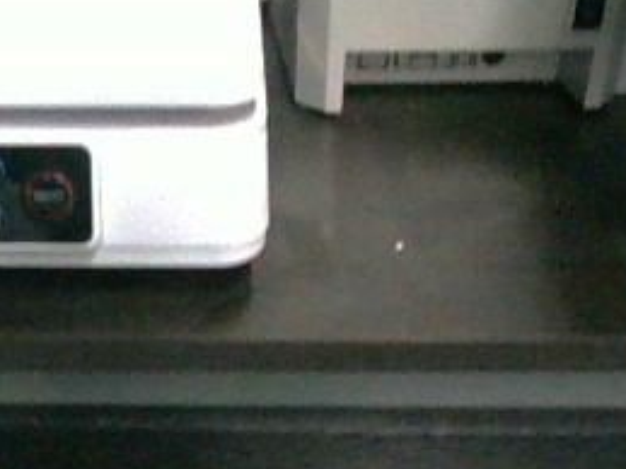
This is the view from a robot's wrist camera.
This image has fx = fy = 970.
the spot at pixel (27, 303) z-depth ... 0.36 m.
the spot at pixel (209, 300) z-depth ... 0.37 m.
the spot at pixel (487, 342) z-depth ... 0.36 m.
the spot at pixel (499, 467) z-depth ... 0.39 m.
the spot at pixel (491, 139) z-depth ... 0.51 m.
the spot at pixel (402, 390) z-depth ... 0.37 m.
